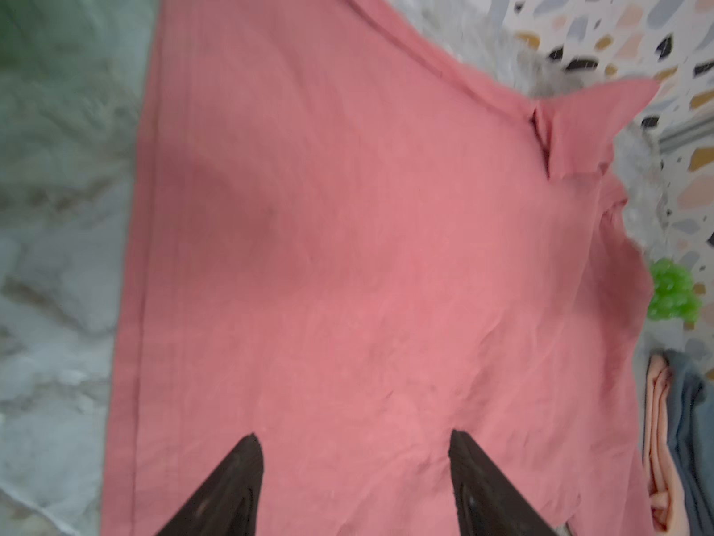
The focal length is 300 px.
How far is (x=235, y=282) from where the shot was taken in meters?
0.199

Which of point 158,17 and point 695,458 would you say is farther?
point 695,458

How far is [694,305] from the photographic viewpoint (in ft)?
1.355

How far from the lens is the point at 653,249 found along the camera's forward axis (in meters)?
0.513

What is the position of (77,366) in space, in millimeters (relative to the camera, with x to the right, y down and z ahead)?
(-148, 49, 158)

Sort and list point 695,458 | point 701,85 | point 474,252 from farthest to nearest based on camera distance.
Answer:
point 701,85 > point 695,458 > point 474,252

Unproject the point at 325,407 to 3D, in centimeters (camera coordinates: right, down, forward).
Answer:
(-2.2, 9.4, 21.3)

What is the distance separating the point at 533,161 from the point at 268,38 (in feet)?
1.076

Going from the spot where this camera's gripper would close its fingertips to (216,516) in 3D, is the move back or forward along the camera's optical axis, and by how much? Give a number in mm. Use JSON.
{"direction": "back", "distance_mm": 32}

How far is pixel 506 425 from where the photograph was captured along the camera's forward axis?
0.290 m

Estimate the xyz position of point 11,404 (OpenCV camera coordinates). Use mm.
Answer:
(-169, 62, 145)

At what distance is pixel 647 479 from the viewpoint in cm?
39.0

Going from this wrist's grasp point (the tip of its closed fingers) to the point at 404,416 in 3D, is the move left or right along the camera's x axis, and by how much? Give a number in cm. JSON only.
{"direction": "right", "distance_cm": 3.9}

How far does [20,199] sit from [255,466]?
0.615 feet

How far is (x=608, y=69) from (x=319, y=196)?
571 mm

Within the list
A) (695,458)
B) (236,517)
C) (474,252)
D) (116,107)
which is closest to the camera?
(236,517)

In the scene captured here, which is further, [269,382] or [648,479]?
[648,479]

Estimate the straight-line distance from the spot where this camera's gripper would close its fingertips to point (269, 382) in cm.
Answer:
12.3

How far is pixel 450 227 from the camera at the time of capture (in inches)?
11.65

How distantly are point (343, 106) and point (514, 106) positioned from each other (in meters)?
0.248

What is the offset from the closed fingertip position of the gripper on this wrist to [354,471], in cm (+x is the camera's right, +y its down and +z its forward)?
(-0.1, 8.5, 12.3)

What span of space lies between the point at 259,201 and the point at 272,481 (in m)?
0.175

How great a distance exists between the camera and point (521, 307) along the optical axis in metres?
0.327

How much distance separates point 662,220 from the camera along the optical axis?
0.543 m

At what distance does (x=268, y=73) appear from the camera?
235mm

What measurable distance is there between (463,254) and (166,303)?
0.829 feet

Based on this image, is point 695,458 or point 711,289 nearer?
point 695,458
